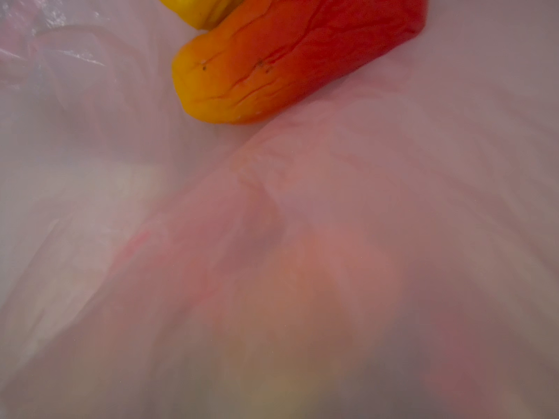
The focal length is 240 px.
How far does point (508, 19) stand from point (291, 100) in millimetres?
94

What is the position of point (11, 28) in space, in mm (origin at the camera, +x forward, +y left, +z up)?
(199, 219, 138)

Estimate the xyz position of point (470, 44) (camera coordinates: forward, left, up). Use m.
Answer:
(0.107, -0.083, 0.067)

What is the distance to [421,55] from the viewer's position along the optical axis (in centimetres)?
10.9

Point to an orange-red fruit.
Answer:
[277, 61]

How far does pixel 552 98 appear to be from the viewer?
0.103 metres

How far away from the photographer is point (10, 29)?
19.9cm

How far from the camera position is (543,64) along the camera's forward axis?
0.336 ft

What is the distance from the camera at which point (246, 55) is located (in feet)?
0.346

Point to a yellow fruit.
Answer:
(203, 14)

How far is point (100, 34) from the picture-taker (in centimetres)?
16.7

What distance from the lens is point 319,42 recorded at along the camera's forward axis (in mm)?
104

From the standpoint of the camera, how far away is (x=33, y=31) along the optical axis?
19.0 centimetres

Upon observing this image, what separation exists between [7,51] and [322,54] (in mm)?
274

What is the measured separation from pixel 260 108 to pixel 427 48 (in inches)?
3.08

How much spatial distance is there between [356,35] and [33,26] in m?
0.248
